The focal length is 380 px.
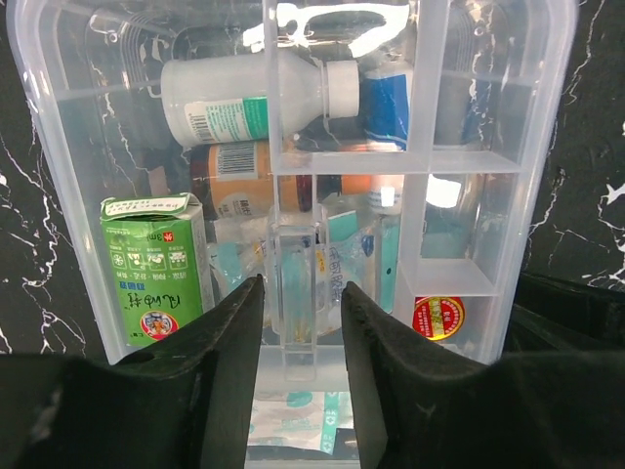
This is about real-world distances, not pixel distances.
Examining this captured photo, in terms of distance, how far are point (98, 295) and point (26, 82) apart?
7.5 centimetres

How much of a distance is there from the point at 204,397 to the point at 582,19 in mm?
271

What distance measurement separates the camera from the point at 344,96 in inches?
7.64

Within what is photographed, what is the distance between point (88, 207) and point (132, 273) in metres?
0.028

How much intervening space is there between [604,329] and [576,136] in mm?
125

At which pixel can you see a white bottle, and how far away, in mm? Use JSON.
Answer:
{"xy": [226, 98], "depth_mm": 192}

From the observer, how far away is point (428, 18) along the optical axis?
10.8 centimetres

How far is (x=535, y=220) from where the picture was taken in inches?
10.27

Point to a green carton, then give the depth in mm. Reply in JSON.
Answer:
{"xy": [156, 278], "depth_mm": 141}

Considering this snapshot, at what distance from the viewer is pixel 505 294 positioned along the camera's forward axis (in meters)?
0.142

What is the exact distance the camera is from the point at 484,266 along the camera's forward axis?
5.78 inches

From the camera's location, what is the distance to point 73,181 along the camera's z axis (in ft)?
0.413

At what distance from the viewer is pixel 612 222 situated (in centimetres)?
26.0

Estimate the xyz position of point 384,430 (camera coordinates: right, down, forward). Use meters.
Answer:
(0.014, 0.034, 0.067)

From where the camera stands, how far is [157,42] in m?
0.217

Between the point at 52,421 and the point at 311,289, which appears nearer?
the point at 52,421

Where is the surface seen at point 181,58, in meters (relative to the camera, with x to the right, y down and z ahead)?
(-0.073, -0.105, 0.223)

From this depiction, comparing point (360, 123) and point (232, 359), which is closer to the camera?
point (232, 359)

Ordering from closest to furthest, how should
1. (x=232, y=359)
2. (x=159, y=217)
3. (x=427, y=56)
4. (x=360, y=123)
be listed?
(x=232, y=359) → (x=427, y=56) → (x=159, y=217) → (x=360, y=123)
